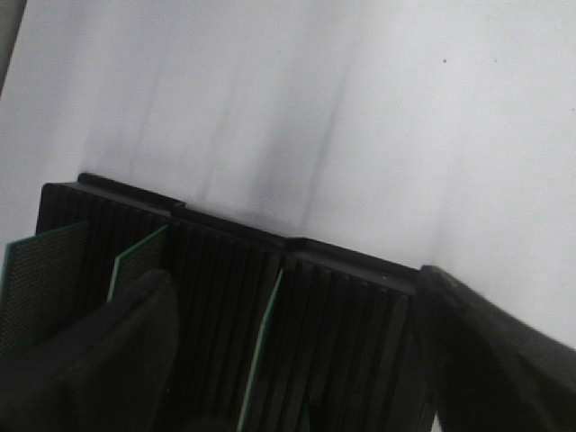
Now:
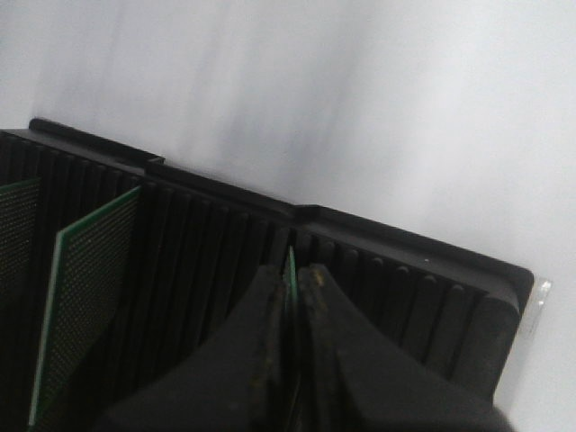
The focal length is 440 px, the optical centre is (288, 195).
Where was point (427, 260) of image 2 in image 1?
[384, 278]
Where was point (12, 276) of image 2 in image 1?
[66, 297]
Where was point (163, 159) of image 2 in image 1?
[184, 204]
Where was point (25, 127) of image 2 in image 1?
[75, 180]
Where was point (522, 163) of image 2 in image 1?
[458, 203]
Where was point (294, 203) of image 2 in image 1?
[286, 236]
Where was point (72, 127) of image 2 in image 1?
[112, 179]
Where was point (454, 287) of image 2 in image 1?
[401, 297]
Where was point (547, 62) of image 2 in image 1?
[473, 126]
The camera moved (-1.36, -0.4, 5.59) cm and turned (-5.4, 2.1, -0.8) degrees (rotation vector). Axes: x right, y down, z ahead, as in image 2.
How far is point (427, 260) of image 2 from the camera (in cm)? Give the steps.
Match in image 1: (384, 278)
Lens distortion: small
Corrected for the turn = (384, 278) rotated by (5.4, -2.1, 0.8) degrees = (365, 236)
Parallax in x = 365 - 427 = -62 px
Pixels from centre = 365 - 288 = 77 px
Depth = (focal length * move right - pixels from centre * move ahead) / parallax = (440 * (-1.36) - 77 * 5.59) / (-62) = (-598.4 - 430.43) / (-62) = -1028.83 / (-62) = 16.6 cm
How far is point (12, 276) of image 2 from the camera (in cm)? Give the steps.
Match in image 1: (66, 297)
Lens distortion: small
Corrected for the turn = (66, 297) rotated by (5.4, -2.1, 0.8) degrees = (48, 252)
Parallax in x = 48 - 12 = 36 px
Pixels from centre = 48 - 288 = -240 px
Depth = (focal length * move right - pixels from centre * move ahead) / parallax = (440 * (-1.36) - (-240) * 5.59) / 36 = (-598.4 - (-1341.6)) / 36 = 743.2 / 36 = 20.6 cm
